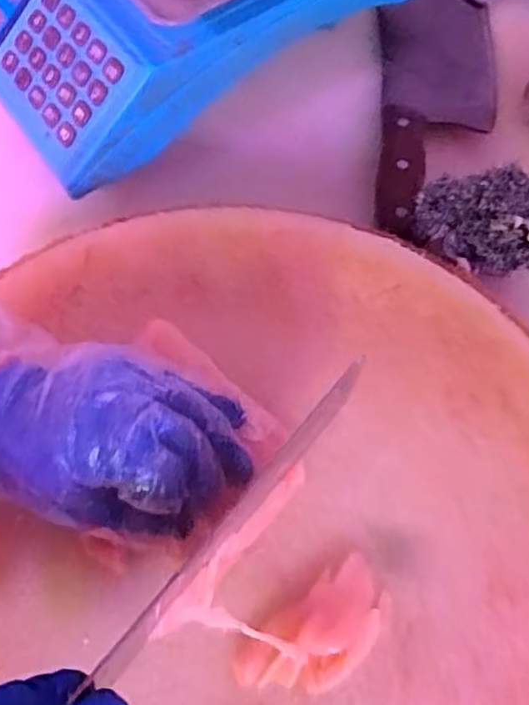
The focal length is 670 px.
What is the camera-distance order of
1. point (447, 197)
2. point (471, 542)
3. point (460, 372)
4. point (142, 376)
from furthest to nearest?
point (447, 197) > point (460, 372) > point (471, 542) > point (142, 376)

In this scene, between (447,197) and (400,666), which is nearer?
(400,666)

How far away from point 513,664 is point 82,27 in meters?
0.466

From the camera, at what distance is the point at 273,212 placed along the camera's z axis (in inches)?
16.60

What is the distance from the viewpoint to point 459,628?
33.9cm

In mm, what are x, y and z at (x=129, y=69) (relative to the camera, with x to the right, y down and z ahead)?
(-91, -191, 434)

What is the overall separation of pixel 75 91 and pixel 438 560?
1.242 ft

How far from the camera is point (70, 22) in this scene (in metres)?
0.460

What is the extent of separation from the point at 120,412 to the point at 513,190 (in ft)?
0.963

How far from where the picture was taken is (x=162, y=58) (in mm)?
437

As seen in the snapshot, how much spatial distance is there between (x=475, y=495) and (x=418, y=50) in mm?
391

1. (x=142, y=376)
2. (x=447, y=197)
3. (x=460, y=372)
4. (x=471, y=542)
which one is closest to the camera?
(x=142, y=376)

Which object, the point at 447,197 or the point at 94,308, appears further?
the point at 447,197

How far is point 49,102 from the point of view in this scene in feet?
1.529

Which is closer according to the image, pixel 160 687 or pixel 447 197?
pixel 160 687

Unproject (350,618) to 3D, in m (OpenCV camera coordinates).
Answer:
(0.040, 0.126, 0.329)

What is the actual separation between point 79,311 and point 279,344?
0.123 m

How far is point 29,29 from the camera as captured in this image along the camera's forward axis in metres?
0.476

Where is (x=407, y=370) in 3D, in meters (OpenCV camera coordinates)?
(0.082, 0.010, 0.392)

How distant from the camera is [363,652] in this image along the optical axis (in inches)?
12.81

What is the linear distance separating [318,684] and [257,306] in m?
0.199

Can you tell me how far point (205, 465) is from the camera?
308 mm

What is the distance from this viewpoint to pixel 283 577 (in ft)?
1.115
